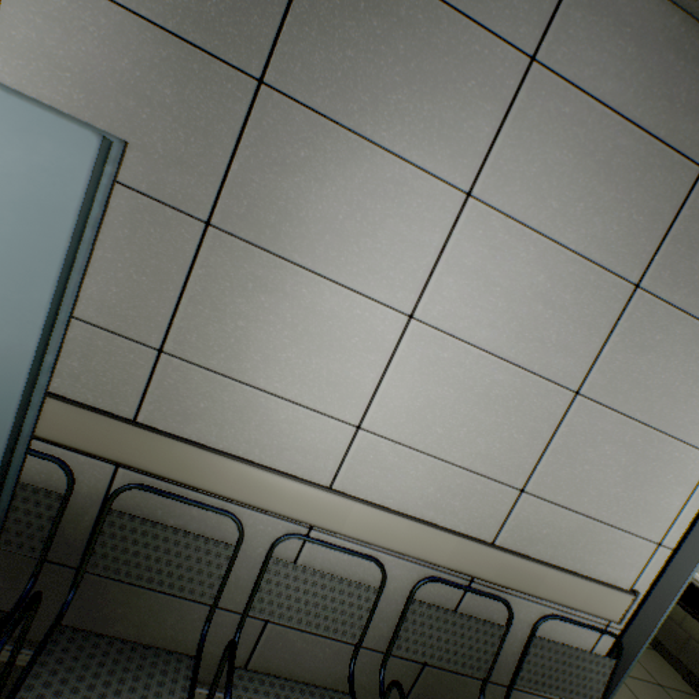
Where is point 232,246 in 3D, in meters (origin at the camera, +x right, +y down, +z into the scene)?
(-0.42, -0.36, 1.57)

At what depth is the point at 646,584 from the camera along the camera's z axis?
85.5 inches

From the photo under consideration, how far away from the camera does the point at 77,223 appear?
1277mm

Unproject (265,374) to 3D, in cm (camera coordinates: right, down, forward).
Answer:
(-32, 10, 167)

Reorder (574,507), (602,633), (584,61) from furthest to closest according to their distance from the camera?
1. (602,633)
2. (574,507)
3. (584,61)

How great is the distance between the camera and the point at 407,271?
169 cm

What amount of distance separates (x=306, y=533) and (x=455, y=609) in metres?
0.83

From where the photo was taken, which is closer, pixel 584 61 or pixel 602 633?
pixel 584 61

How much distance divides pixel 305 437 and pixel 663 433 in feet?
5.28

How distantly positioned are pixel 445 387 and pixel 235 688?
1.38 metres

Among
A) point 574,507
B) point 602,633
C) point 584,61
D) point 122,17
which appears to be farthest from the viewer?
point 602,633

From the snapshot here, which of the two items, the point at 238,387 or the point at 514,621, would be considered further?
the point at 514,621

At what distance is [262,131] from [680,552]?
2628 mm

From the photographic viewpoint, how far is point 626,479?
2031 mm

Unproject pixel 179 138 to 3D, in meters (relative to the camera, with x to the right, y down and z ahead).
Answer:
(-0.57, -0.70, 1.48)

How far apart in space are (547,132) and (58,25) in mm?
1649

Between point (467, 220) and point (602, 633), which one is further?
point (602, 633)

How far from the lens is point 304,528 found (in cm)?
181

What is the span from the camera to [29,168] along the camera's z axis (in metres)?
1.24

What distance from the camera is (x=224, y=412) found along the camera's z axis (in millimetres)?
1667

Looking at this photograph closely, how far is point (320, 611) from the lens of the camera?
1.79m

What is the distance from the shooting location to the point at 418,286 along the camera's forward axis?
1705mm

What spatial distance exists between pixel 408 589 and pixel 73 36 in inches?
95.0
